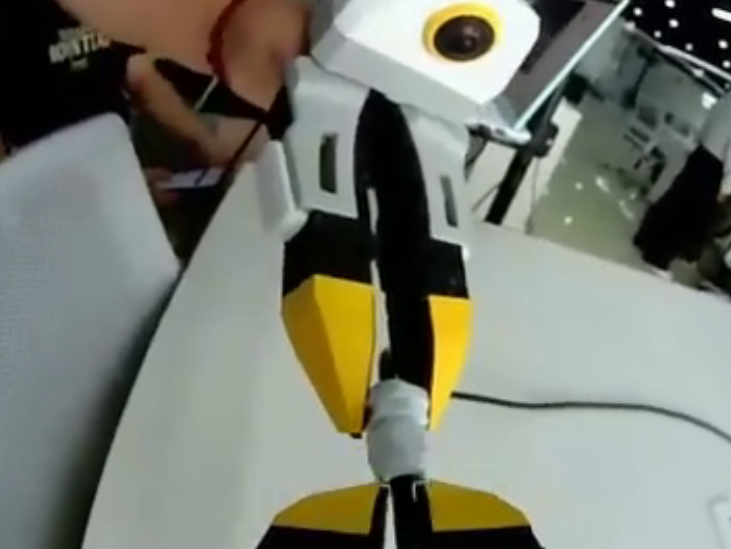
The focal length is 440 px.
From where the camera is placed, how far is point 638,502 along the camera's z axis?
321 mm

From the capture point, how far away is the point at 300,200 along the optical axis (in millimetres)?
133

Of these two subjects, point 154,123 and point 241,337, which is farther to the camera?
point 154,123

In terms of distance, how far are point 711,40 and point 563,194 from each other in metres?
3.42

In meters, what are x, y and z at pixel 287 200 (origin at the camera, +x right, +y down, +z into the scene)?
(-0.024, -0.023, 0.133)

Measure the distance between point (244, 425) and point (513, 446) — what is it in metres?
0.23

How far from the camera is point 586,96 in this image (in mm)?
4762

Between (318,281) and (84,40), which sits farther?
(84,40)

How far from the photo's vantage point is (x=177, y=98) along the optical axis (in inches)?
34.03

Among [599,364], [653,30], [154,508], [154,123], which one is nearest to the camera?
[154,508]

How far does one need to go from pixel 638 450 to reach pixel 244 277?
445 millimetres

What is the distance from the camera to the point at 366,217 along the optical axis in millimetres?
142

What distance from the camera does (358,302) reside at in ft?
0.42

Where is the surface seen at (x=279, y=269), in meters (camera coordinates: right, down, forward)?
(-0.087, -0.005, 0.442)

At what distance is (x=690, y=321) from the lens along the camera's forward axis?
0.61 m

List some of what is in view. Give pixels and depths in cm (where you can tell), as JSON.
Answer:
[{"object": "cable", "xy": [609, 404]}, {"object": "gland", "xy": [397, 429], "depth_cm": 11.8}]

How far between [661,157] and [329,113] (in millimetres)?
4843

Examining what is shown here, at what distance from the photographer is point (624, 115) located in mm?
4281
